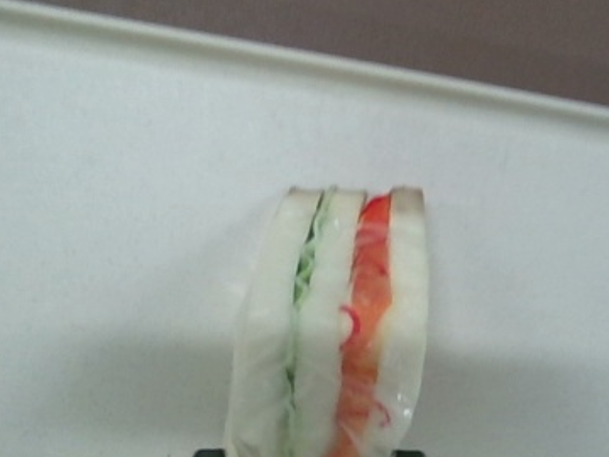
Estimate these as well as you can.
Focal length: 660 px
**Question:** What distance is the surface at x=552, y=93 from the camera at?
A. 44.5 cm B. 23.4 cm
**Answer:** B. 23.4 cm

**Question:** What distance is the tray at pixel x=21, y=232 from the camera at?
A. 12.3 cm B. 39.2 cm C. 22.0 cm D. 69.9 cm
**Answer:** C. 22.0 cm

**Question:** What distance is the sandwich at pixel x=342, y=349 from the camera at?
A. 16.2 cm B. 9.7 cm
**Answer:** A. 16.2 cm

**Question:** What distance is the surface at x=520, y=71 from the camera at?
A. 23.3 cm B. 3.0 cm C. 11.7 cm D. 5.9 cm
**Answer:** A. 23.3 cm

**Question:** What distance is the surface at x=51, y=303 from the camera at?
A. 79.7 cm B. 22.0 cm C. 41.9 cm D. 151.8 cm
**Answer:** B. 22.0 cm

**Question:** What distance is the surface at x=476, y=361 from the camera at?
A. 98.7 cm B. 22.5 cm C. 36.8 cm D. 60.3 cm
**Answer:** B. 22.5 cm

